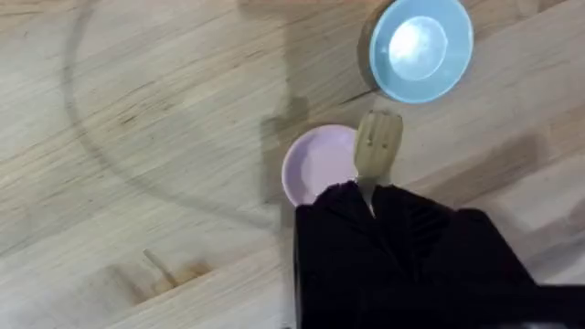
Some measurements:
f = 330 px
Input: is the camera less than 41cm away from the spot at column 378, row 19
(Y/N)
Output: Y
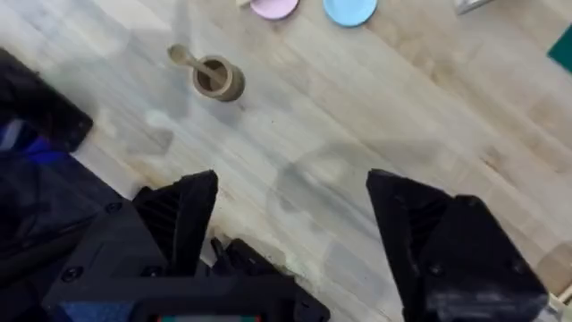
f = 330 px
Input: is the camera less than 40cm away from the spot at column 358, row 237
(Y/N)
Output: N
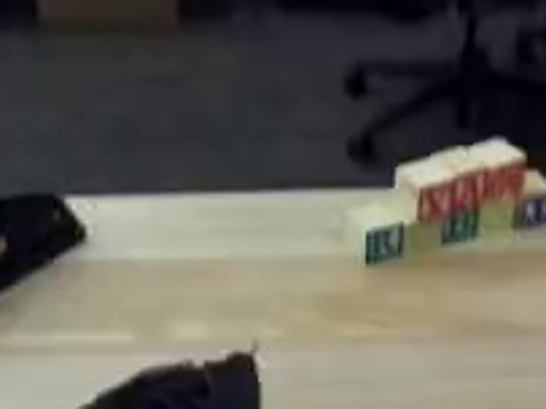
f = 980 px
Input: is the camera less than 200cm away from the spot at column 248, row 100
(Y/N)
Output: N
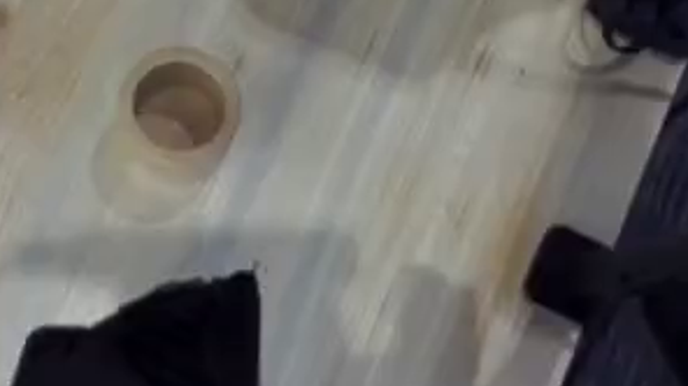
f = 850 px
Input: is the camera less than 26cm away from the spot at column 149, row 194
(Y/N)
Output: N
